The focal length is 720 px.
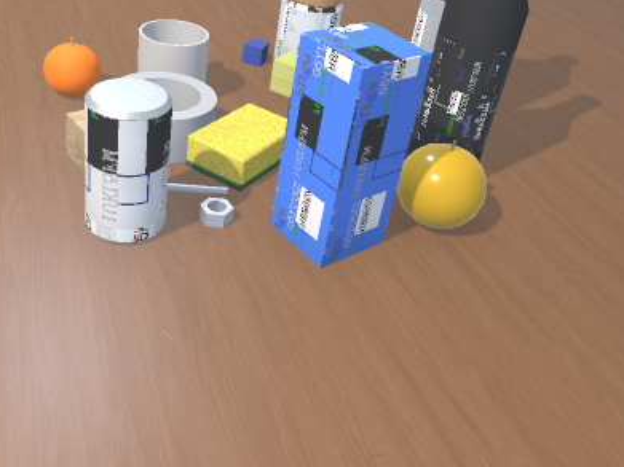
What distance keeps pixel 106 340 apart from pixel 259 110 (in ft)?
1.064

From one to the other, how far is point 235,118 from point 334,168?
0.202m

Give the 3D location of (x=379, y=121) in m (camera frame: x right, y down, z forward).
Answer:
(0.051, -0.085, 0.543)

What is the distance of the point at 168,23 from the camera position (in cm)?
79.5

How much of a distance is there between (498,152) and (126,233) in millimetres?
450

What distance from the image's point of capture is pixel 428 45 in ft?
2.560

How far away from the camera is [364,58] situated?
511mm

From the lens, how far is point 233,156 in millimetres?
659

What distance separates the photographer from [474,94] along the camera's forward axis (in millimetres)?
677

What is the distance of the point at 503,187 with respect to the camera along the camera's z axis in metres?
0.762

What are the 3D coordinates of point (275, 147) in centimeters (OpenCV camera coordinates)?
(-3.6, -8.5, 69.8)

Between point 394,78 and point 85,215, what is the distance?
0.907ft

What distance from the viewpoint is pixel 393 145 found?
1.881 ft

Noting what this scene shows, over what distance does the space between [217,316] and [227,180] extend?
178 mm

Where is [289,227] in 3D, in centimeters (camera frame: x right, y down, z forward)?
(-1.9, -0.6, 61.8)

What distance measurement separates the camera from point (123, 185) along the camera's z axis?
54.8cm

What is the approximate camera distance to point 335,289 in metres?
0.585

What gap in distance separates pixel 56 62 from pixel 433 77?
38.9 centimetres
